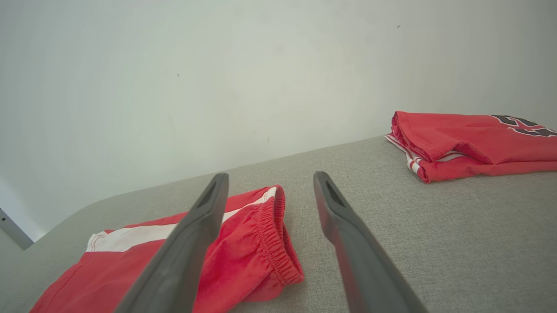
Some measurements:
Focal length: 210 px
**Farther one, point (71, 107) or point (273, 175)?**
point (71, 107)

**Compute the norm of the vector from point (60, 22) to point (71, 107). Use inches.**
9.3

**What's the z-distance of point (240, 88) from the camera in inches?**
23.4

**Between point (121, 187) and point (452, 118), which is at greater depth?**
point (121, 187)

